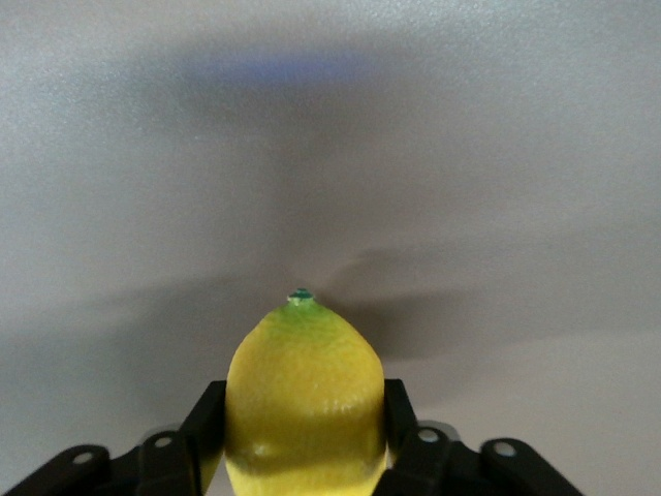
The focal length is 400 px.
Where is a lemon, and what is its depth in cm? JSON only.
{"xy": [306, 431], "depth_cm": 12.5}
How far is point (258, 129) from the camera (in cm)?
14.0
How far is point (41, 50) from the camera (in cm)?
13.4
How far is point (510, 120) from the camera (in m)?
0.132
